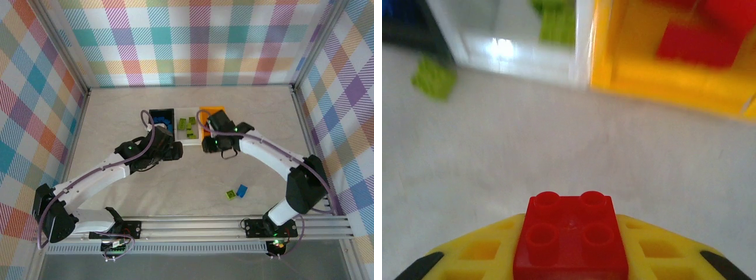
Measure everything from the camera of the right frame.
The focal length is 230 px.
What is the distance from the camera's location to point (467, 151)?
23.7cm

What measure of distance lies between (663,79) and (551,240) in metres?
0.133

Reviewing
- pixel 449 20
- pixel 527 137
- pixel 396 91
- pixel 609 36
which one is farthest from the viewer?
pixel 396 91

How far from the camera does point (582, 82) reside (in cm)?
17.2

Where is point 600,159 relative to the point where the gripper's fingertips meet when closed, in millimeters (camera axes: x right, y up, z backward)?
(29, 18, -113)

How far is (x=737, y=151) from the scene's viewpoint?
0.590ft

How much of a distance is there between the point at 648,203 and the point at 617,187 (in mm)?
30

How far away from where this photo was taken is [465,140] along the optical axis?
0.778 ft

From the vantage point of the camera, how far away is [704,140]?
0.185m

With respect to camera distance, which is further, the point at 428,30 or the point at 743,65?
the point at 428,30

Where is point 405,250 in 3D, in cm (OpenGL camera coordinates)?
(-18.5, -12.6, -26.2)

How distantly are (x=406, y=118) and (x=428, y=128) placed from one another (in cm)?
3.2

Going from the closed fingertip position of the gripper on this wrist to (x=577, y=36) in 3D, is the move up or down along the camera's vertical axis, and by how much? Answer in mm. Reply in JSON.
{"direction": "up", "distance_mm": 101}

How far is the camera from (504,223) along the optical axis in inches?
3.18

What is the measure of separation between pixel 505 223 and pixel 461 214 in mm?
190

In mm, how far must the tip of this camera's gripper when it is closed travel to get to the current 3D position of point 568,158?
121

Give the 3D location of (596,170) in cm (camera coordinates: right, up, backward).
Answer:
(2.7, -2.7, -20.7)

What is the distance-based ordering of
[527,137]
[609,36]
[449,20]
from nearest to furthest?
1. [609,36]
2. [449,20]
3. [527,137]

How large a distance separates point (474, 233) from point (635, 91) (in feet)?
0.449

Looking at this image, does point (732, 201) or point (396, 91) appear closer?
point (732, 201)

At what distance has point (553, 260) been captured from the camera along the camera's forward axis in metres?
0.060

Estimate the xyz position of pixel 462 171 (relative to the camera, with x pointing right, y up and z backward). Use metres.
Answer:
(-0.109, -0.032, -0.239)

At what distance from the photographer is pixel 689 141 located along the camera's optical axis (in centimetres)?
18.8

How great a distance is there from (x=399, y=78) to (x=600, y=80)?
0.230 metres

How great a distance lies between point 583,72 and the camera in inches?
6.48

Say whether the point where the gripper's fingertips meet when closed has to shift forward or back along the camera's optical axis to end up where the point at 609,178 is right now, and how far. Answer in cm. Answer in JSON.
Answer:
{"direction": "forward", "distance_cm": 11.1}
